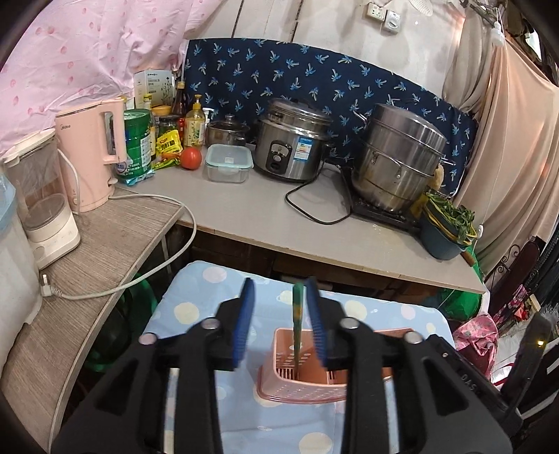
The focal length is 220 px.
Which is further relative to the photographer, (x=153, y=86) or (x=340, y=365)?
(x=153, y=86)

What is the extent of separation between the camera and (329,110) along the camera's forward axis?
78.9 centimetres

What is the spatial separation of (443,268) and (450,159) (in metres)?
0.531

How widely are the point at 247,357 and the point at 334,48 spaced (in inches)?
44.03

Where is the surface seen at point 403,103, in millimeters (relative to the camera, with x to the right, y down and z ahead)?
(533, -532, 698)

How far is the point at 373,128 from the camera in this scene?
1.828ft

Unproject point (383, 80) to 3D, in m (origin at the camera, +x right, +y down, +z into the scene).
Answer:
(0.429, -0.602, 0.658)

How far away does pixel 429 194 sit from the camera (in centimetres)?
59.5

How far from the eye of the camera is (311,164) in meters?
0.687

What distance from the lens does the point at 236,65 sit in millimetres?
711

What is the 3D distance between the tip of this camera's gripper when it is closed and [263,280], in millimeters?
306

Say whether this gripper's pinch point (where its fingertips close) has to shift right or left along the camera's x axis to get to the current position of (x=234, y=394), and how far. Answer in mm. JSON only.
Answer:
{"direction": "left", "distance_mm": 64}

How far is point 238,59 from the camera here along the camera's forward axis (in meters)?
0.692

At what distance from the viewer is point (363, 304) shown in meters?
0.417

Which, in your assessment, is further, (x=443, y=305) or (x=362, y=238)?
(x=443, y=305)

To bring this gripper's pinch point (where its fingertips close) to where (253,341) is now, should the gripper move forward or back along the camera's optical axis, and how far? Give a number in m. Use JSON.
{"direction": "forward", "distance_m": 0.185}

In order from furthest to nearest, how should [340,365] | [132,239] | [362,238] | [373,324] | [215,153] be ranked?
[215,153] > [362,238] > [373,324] > [132,239] > [340,365]

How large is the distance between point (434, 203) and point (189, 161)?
803 millimetres

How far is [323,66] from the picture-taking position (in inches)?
26.35

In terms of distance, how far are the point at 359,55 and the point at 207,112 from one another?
732mm

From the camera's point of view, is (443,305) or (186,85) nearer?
(443,305)

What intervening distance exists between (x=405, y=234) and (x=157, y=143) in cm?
93.2

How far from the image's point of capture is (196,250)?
0.655 meters

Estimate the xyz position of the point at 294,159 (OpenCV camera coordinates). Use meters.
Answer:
(0.046, -0.209, 0.643)

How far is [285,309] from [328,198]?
0.432 metres

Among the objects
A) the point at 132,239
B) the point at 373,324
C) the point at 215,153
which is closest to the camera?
the point at 132,239

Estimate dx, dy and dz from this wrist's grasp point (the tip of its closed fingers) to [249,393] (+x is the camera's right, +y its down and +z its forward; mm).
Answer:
(-44, 208, 112)
